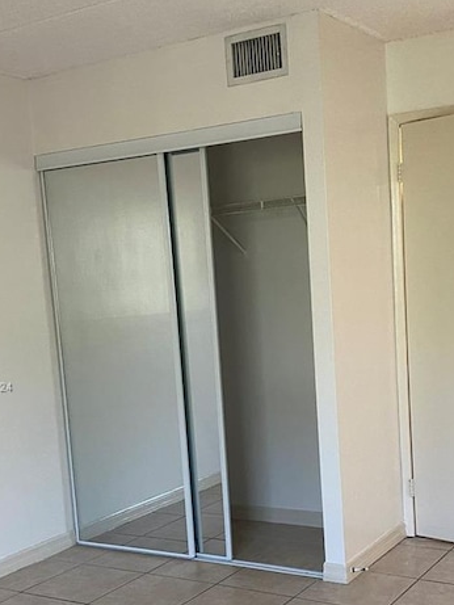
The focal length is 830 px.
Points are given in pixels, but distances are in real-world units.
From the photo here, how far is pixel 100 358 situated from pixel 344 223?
5.23 ft

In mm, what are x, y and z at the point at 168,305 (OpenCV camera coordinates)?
(-297, 18, 4275)

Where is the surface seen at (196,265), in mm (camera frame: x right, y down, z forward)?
(-152, -178, 4187)

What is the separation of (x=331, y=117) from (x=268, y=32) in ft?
1.54

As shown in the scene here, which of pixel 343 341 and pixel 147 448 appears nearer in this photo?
pixel 343 341

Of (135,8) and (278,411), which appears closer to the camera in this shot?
(135,8)

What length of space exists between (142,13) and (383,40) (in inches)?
51.3

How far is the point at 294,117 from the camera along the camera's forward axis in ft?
12.4

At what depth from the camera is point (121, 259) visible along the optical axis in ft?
14.6

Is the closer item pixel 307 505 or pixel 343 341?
pixel 343 341

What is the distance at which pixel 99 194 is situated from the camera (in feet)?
14.8

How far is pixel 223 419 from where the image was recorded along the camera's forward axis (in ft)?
13.7

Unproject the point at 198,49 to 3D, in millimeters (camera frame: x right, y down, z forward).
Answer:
(-128, -1176, 4033)

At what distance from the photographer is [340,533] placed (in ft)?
12.3

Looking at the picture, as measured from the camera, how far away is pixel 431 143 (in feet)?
13.6

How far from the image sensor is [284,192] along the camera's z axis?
4.60m

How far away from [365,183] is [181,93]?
0.98 meters

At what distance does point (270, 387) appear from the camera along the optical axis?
4.83m

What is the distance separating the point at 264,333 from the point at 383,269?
89 centimetres

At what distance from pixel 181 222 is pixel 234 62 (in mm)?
803

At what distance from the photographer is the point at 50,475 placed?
4.57 m
